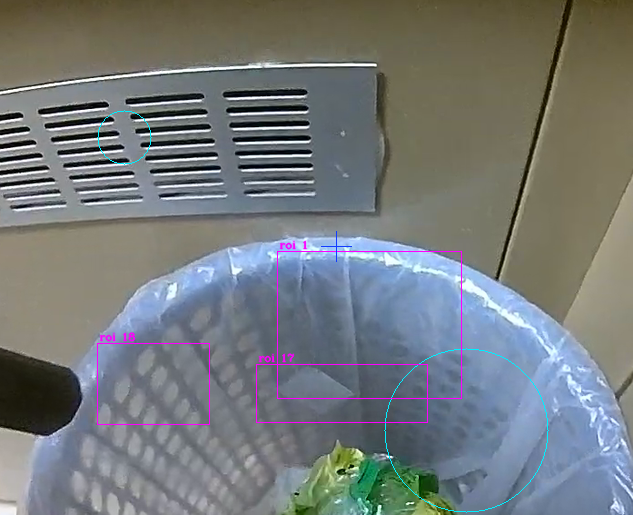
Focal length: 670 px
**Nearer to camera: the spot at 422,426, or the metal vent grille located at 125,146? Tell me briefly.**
The metal vent grille located at 125,146 is closest.

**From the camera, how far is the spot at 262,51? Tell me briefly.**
Its depth is about 21.8 cm.

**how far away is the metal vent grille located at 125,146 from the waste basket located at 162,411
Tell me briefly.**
It comes to 12.6 cm.

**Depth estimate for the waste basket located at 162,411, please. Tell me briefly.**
It's about 30.8 cm away.

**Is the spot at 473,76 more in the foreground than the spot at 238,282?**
yep

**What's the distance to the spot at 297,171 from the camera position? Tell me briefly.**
Its depth is about 26.3 cm.

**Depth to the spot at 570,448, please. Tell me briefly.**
Close to 24.7 cm.

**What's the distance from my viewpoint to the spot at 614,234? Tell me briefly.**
About 26.6 cm from the camera.

